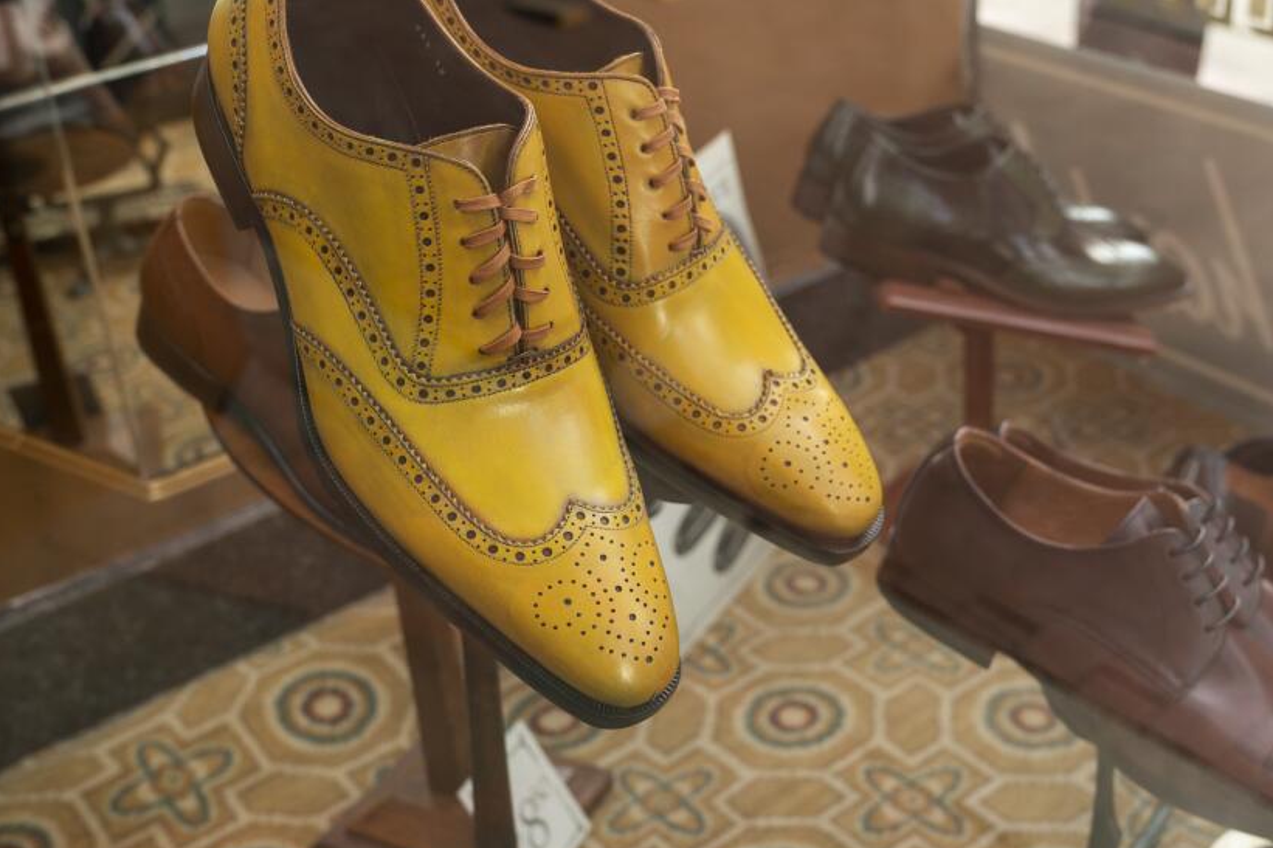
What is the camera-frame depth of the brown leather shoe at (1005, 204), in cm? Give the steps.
Opposite edges: (795, 192), (1184, 271)
True size across the line of sight: about 33.9 cm
Size in pixels = sqrt((1184 - 795)^2 + (271 - 192)^2) = 397 px
Focal length: about 1550 px
Distance from the camera = focal length * true size / size in pixels = 1550 * 33.9 / 397 = 132.4 cm
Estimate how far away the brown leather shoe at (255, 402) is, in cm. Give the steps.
Opposite edges: (206, 195), (353, 551)
True size across the line of sight: about 22.3 cm
Size in pixels = sqrt((353 - 206)^2 + (551 - 195)^2) = 385 px
Distance from the camera = focal length * true size / size in pixels = 1550 * 22.3 / 385 = 89.8 cm
